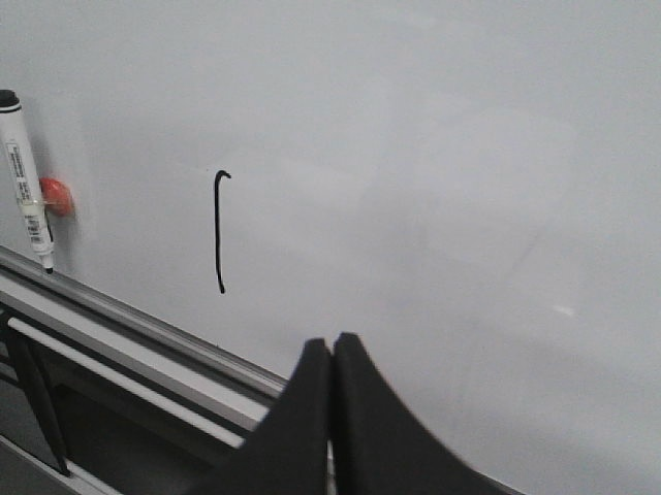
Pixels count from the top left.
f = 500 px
I need to know which is nearer the camera, the spot at (315, 36) or the spot at (18, 14).
the spot at (315, 36)
Which is closer: the spot at (224, 321), the spot at (14, 354)?
the spot at (224, 321)
Depth estimate for the spot at (640, 46), please.
about 6.9in
Quick check: how far is the spot at (224, 321) from the spot at (640, 46)?
about 10.8in
what's the real distance the spot at (14, 354) to the spot at (490, 76)
about 21.5in
the depth at the spot at (490, 76)?
about 7.8in
please estimate depth for the spot at (357, 14)
about 8.3in
Give the 3D distance separating the spot at (357, 14) and the spot at (18, 14).
about 8.7in
